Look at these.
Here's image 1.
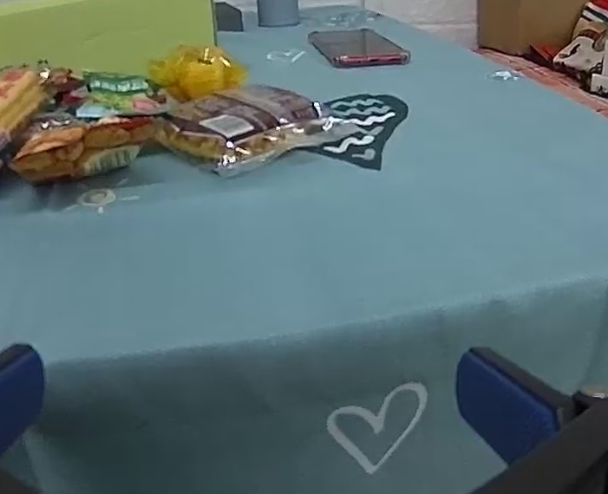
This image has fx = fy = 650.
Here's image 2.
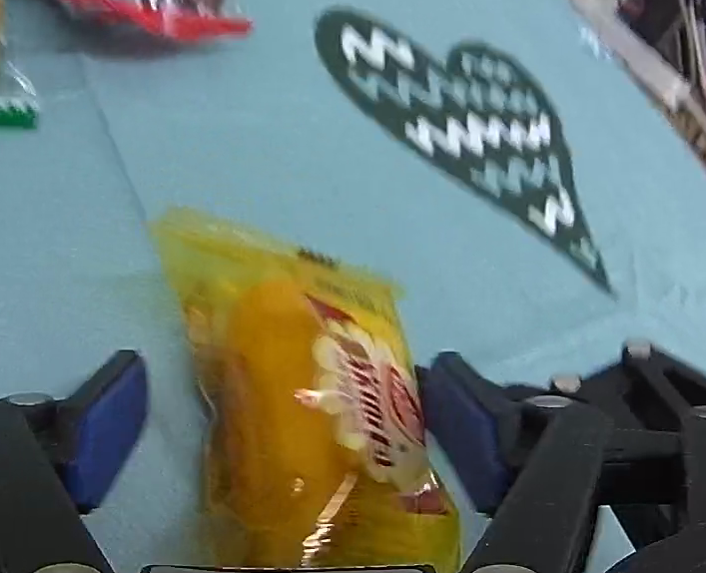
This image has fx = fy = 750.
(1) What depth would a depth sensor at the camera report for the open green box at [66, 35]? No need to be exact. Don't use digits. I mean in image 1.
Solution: fifty-two centimetres
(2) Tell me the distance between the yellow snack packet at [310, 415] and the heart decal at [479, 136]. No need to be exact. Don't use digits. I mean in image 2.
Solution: twenty-two centimetres
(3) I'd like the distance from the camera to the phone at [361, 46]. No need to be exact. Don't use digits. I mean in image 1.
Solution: sixty-six centimetres
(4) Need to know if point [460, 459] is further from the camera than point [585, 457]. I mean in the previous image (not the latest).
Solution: yes
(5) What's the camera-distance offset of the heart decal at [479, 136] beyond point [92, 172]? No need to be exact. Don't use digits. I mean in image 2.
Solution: twelve centimetres
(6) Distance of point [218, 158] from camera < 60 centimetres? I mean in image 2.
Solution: yes
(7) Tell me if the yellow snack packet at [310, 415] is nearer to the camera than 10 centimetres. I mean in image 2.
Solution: no
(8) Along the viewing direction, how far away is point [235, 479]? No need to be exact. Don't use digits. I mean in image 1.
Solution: twenty-five centimetres
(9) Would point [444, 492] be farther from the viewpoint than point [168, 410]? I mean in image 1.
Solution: yes
